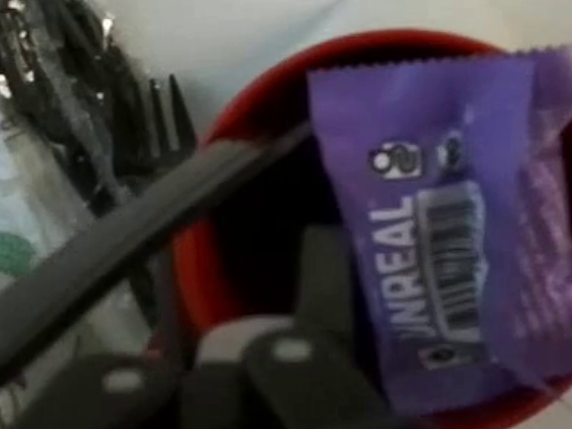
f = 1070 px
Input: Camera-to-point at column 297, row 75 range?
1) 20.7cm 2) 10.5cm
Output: 1) 20.7cm
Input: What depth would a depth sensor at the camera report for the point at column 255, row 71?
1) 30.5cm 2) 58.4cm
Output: 1) 30.5cm
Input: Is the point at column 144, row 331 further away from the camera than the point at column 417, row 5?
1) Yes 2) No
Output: 1) Yes
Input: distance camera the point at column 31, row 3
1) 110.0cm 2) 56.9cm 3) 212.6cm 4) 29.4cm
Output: 4) 29.4cm
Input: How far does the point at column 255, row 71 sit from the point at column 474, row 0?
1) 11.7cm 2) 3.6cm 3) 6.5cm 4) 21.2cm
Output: 3) 6.5cm
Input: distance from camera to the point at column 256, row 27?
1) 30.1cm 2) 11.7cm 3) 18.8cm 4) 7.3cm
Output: 1) 30.1cm
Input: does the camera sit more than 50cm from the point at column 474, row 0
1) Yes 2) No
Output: 2) No
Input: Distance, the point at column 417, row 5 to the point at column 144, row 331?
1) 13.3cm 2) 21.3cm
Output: 1) 13.3cm
